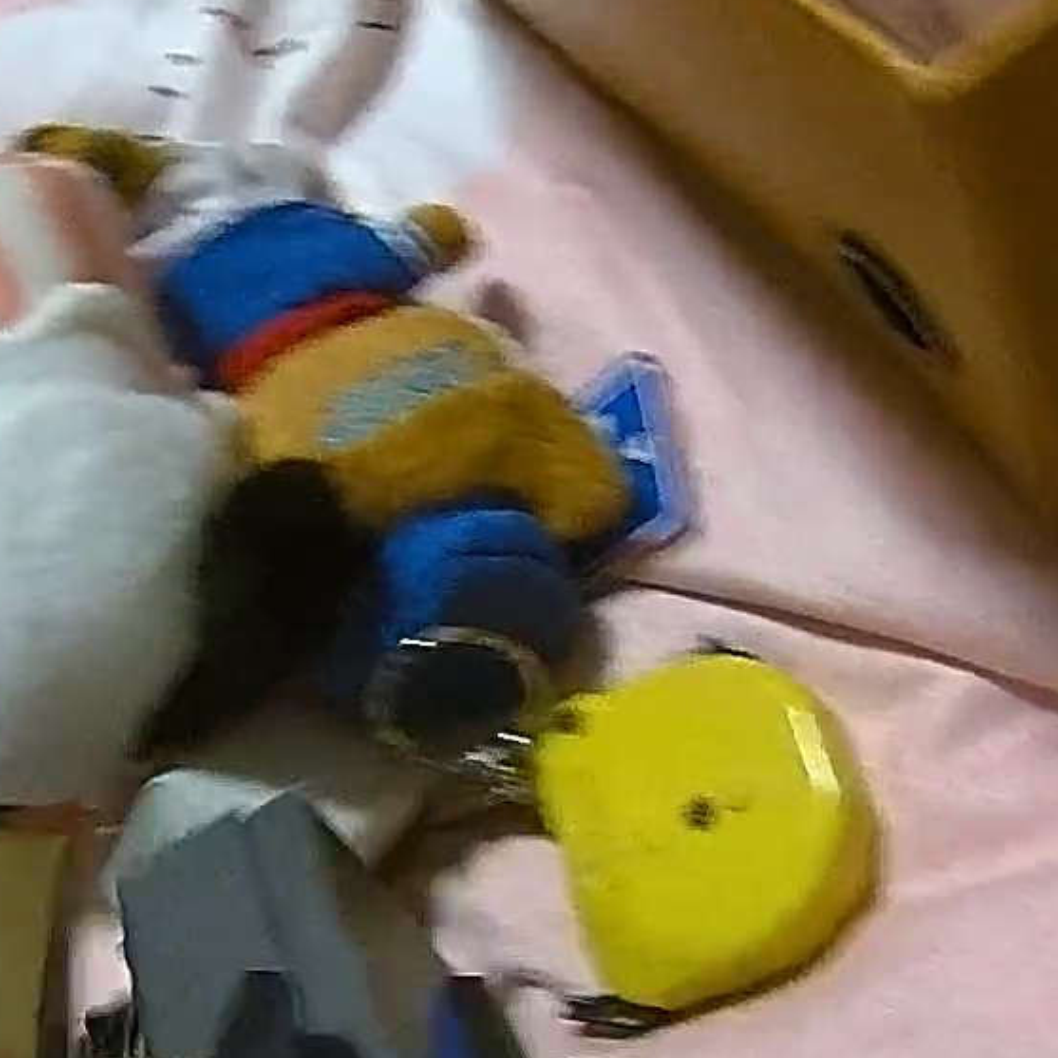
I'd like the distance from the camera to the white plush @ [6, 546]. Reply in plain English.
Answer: 21.6 cm or so.
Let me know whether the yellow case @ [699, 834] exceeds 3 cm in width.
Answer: yes
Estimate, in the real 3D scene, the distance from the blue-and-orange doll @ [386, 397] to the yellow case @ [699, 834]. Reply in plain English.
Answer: That's roughly 9.4 cm.
